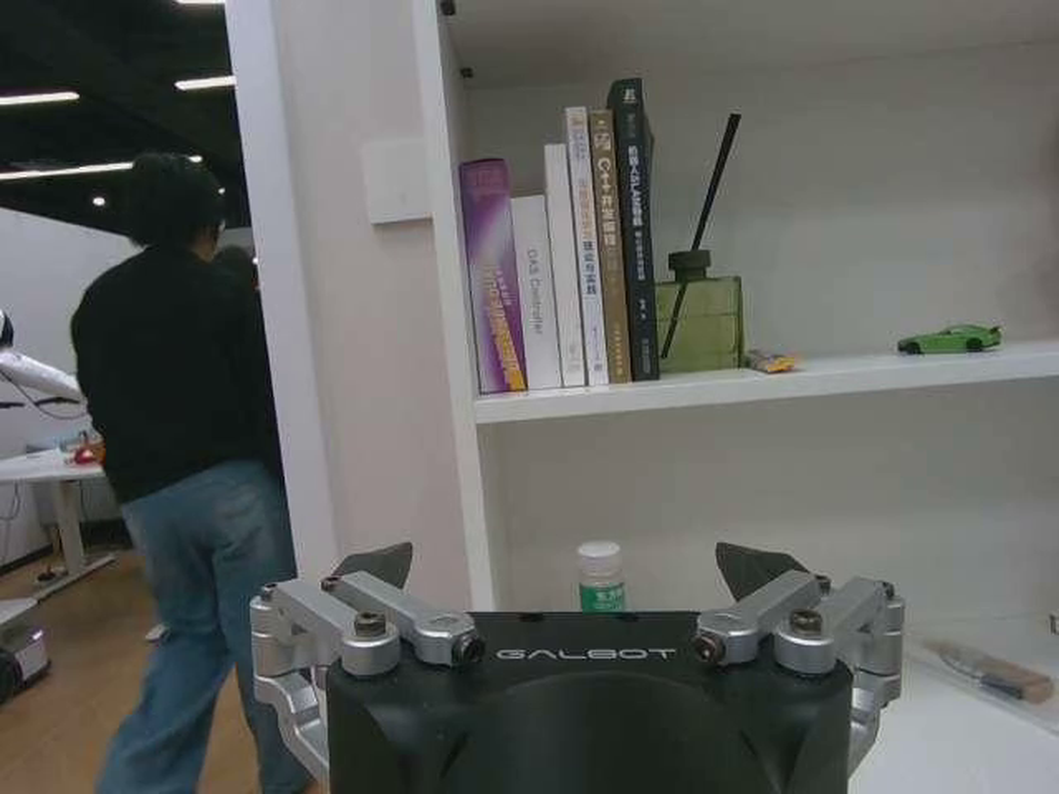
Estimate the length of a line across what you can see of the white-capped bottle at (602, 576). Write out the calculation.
Actual size ≈ 3.8 cm
Endpoints: (579, 578), (622, 576)
Size in the image = √((622 - 579)² + (578 - 576)²) = 43 px
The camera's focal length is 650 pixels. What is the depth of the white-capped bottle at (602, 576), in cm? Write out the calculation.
Distance from the camera = focal length · actual size / size in the image = 650 · 3.8 / 43 = 57.4 cm
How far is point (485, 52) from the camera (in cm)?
63.3
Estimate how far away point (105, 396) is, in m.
1.319
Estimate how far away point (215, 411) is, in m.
1.324
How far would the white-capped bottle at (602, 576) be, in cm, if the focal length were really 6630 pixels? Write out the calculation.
Distance from the camera = focal length · actual size / size in the image = 6630 · 3.8 / 43 = 585.9 cm
